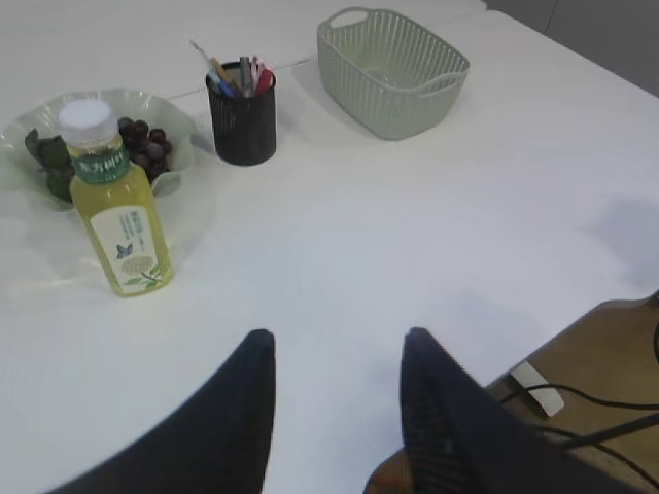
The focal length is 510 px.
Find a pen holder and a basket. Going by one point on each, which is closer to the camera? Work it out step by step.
Pen holder: pixel (243, 120), depth ~ 60.1 cm
Basket: pixel (396, 77), depth ~ 81.2 cm
Compare the depths: 60.1 < 81.2
Closer to the camera: pen holder
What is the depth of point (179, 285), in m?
0.52
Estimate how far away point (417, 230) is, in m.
0.60
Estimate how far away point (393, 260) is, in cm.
56.2
